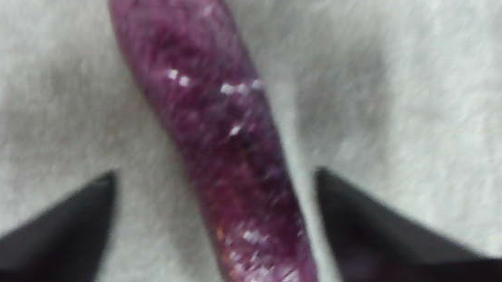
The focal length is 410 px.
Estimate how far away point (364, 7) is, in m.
0.175
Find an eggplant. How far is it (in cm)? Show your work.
Position in the image: (209, 125)
Opposite edges: (182, 156), (271, 116)
Size in the image = √((271 − 182)² + (156 − 116)²) = 98 px
Actual size ≈ 3.3 cm
Distance from the camera = focal length × actual size / size in the image = 410 × 3.3 / 98 = 13.8 cm
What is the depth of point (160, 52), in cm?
13.1
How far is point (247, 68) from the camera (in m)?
0.138
